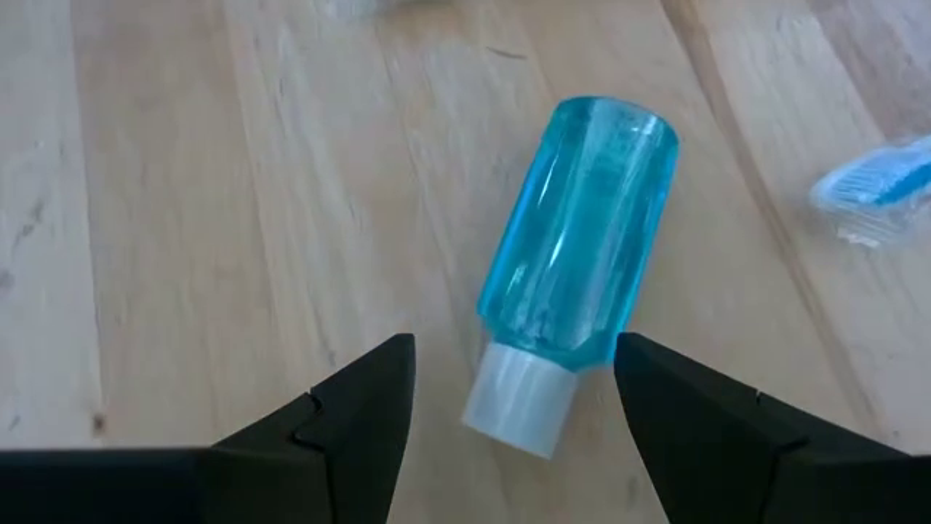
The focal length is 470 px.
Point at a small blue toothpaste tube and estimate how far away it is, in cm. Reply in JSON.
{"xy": [582, 240], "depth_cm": 11.4}
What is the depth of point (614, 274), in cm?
11.4
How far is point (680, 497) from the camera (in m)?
0.080
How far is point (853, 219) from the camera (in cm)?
13.4
